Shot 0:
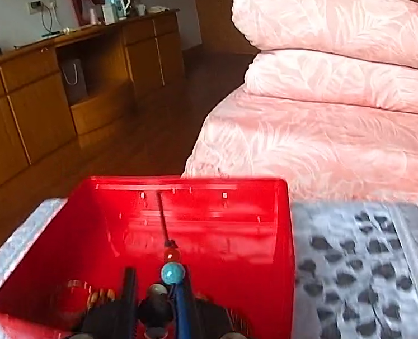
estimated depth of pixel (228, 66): 344.7 cm
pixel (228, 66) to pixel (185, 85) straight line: 72.6 cm
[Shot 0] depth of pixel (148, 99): 259.3 cm
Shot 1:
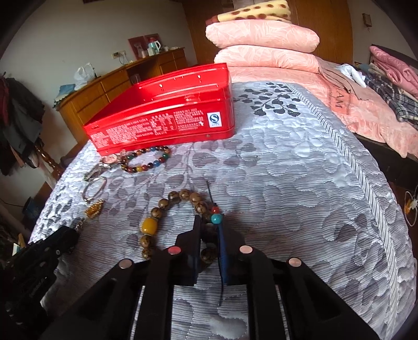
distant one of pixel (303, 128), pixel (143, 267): pixel (303, 128)
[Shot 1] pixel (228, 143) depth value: 19.8 cm
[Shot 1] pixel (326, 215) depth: 10.8 cm
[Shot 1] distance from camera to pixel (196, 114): 18.1 cm
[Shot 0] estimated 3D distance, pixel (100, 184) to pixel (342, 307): 31.6 cm
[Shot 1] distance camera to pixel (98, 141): 21.9 cm
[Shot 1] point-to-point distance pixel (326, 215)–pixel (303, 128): 13.9 cm
